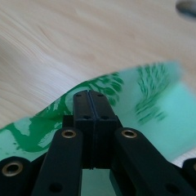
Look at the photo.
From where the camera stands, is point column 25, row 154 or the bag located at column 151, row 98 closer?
point column 25, row 154
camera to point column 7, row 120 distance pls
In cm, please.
approximately 17.9 centimeters
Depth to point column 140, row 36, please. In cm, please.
approximately 25.3 centimeters
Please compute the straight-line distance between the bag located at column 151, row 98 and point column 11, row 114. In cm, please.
approximately 15.5 centimeters
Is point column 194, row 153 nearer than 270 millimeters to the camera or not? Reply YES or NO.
YES
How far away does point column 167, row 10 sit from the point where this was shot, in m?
approximately 0.282 meters
